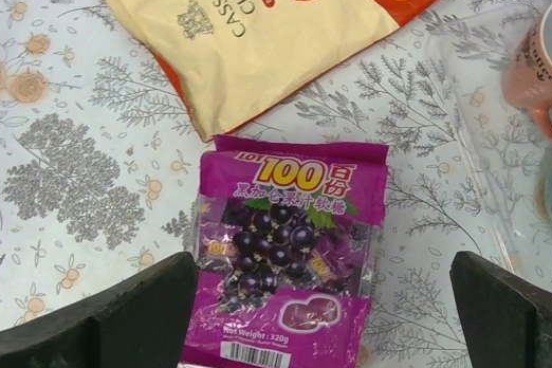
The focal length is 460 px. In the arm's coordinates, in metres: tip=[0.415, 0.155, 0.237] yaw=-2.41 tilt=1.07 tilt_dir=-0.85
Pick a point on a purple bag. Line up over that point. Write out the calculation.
Purple bag: pixel (286, 295)
Spot straight below the gripper: (323, 277)
Error right in the picture ≈ -0.024 m
Error up in the picture ≈ -0.012 m
Picture right, in the arm's axes = (cos(yaw), sin(yaw)) = (cos(-2.41), sin(-2.41)) = (-0.744, -0.668)
Picture up, in the arm's axes = (-sin(yaw), cos(yaw)) = (0.668, -0.744)
Move = error right · picture right + error up · picture up = -0.024 · (-0.744, -0.668) + (-0.012) · (0.668, -0.744) = (0.010, 0.025) m
Target = tip + move = (0.415, 0.155) + (0.010, 0.025) = (0.425, 0.180) m
Distance to move = √(0.010² + 0.025²) = 0.027 m
Lined up before moving (within 0.02 m)? 0.027 ≥ 0.02, so no
